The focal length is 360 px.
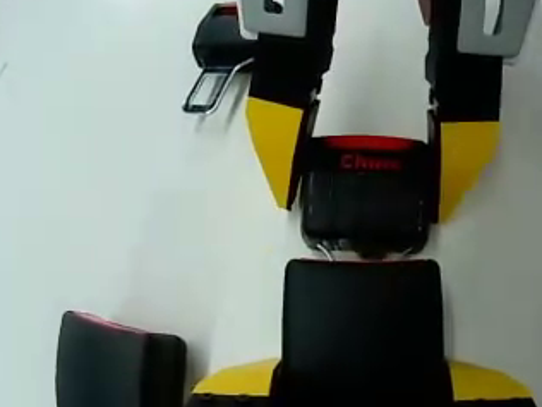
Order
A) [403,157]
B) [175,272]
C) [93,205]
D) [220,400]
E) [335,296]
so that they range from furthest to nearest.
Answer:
[93,205]
[175,272]
[403,157]
[335,296]
[220,400]

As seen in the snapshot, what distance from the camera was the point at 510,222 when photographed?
0.456ft

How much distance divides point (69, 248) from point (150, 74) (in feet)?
0.424

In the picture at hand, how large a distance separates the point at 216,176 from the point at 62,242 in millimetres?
106

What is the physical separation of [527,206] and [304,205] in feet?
0.348

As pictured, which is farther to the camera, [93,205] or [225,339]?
[93,205]

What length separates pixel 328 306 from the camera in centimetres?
10.5

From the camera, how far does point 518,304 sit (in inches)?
4.82

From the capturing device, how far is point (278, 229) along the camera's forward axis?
0.164 metres

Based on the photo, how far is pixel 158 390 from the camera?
126 mm

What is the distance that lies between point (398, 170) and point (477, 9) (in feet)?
0.214

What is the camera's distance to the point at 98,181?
20.5 cm

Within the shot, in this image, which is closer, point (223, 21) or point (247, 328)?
point (247, 328)

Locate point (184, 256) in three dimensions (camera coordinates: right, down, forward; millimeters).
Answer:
(-42, 25, 169)

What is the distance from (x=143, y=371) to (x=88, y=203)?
11.5cm

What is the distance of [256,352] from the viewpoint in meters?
0.142

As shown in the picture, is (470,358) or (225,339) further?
(225,339)

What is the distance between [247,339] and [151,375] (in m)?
0.044

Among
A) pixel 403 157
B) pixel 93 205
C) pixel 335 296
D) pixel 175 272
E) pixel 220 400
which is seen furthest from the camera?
pixel 93 205

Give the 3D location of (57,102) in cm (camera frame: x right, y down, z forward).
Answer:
(-18.4, -7.9, 25.9)

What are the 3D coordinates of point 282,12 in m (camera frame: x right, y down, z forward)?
(0.001, -0.060, 0.105)

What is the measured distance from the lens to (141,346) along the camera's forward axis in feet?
0.411

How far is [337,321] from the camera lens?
0.335 ft
